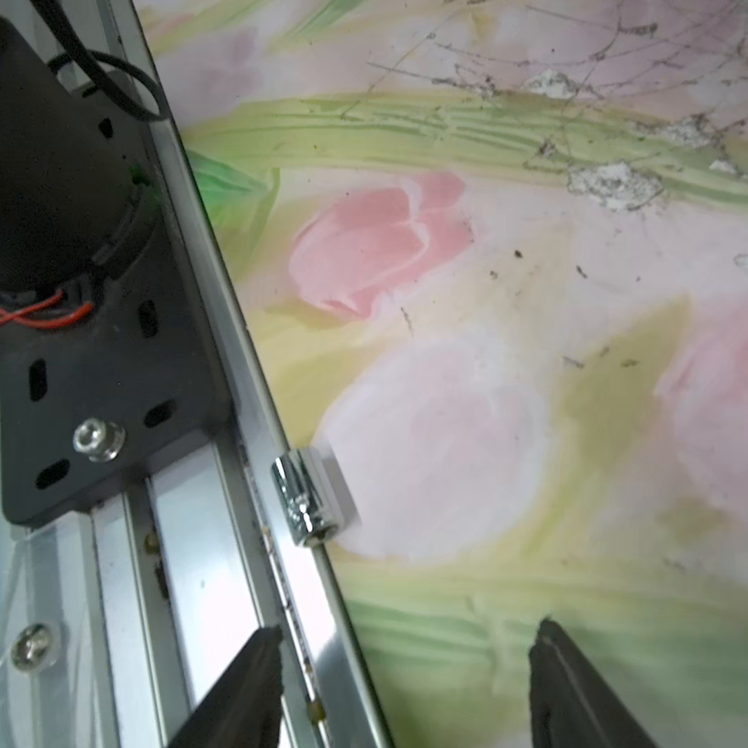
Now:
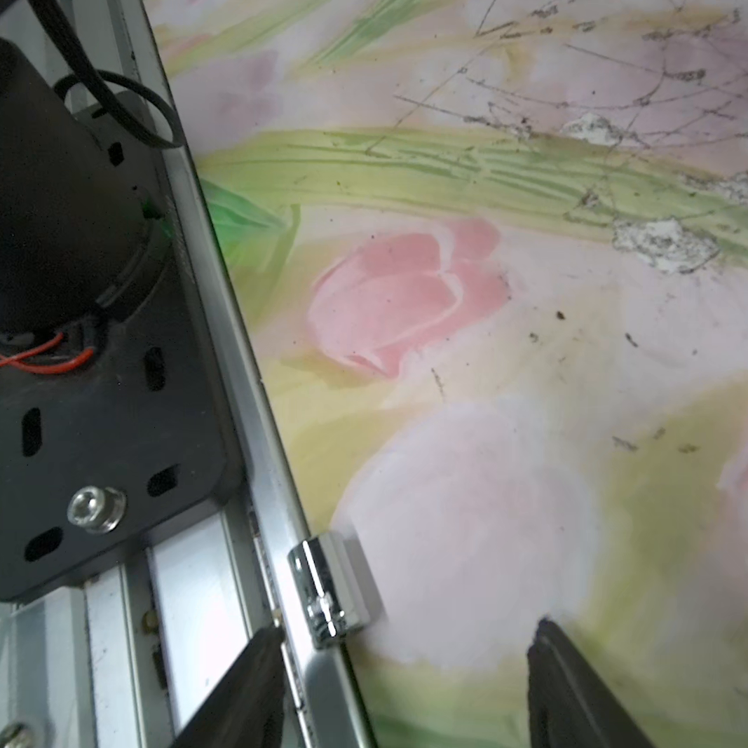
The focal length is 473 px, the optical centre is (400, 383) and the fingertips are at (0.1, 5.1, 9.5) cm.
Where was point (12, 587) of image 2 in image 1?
[26, 510]
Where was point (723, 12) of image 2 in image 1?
out of view
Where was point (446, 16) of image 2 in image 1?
out of view
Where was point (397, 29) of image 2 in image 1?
[370, 0]
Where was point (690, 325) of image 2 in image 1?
[634, 256]
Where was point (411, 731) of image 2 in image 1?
[383, 612]
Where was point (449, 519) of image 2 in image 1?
[416, 436]
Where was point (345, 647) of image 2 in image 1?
[323, 547]
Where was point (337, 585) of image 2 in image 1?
[315, 491]
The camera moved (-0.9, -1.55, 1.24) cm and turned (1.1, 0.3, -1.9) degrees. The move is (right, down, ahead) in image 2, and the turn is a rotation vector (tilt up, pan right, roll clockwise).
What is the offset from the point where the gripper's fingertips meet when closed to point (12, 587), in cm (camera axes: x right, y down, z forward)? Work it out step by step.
Same point in image 1: (26, 510)
Lens distortion: small
With the camera's turn undone = (26, 510) rotated by (-1.1, -0.3, 1.9) degrees = (16, 508)
Disparity in y = 508 - 587 = -79 px
Pixels from centre = 508 - 383 = 125 px
Depth = (focal length × move down - pixels from centre × move ahead) / disparity = (473 × (-1.55) - 125 × 1.24) / (-79) = (-733.15 - 155) / (-79) = -888.15 / (-79) = 11.2 cm
Right of the camera ≈ -9.2 cm
Down from the camera ≈ 4.5 cm
From the fingertips = (right, down, depth) - fingertips = (-9.2, 4.5, 11.2) - (0.1, 5.1, 9.5) = (-9.3, -0.6, 1.7) cm
Between the fingers? no
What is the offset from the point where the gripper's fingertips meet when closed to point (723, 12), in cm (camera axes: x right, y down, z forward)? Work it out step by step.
Same point in image 1: out of view, so can't triangulate
Estimated depth ≈ 18.1 cm
Right of the camera ≈ 12.5 cm
Down from the camera ≈ -13.3 cm
From the fingertips = (right, down, depth) - fingertips = (12.5, -13.3, 18.1) - (0.1, 5.1, 9.5) = (12.4, -18.4, 8.6) cm
Between the fingers? no
